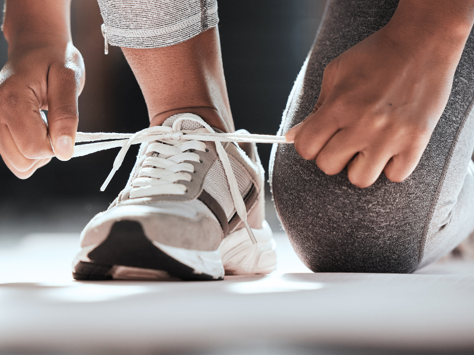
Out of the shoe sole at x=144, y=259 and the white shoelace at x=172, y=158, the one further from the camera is the white shoelace.
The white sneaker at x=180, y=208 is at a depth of 17.7 in.
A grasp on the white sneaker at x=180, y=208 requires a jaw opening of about 4.5 in.
